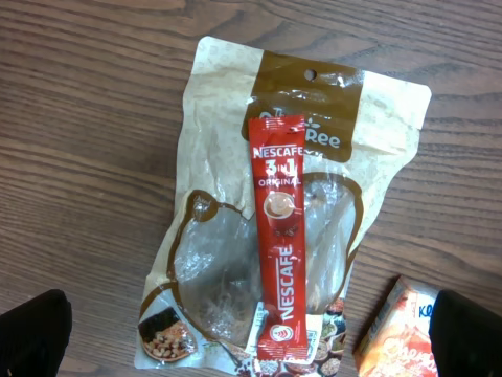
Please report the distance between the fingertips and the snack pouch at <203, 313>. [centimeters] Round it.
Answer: 14
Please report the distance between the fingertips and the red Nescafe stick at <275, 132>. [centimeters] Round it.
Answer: 13
